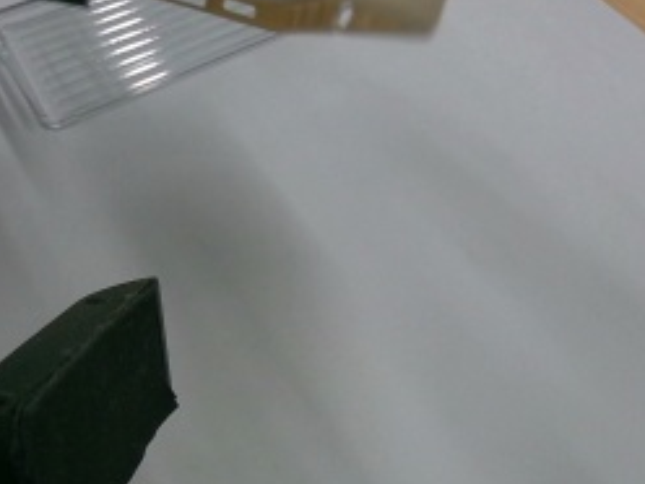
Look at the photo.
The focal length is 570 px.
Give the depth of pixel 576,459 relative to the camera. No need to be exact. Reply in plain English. 233 millimeters, roughly.
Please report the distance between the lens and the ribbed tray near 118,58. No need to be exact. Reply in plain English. Roughly 349 millimeters.
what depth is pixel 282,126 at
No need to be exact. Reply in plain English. That's 328 millimeters.
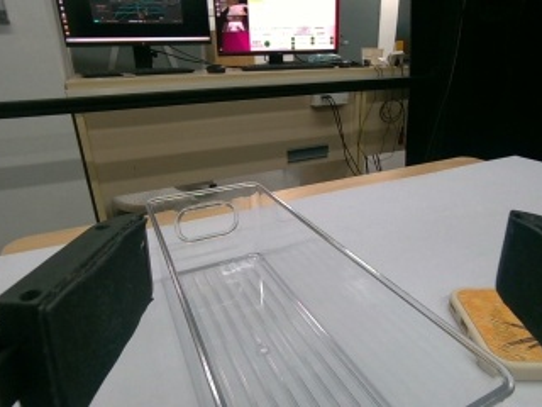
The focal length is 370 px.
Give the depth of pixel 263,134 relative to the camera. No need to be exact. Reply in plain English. 1568 millimeters, roughly.
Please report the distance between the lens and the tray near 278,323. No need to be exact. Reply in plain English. Roughly 265 millimeters.
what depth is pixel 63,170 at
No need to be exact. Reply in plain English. That's 1283 millimeters.
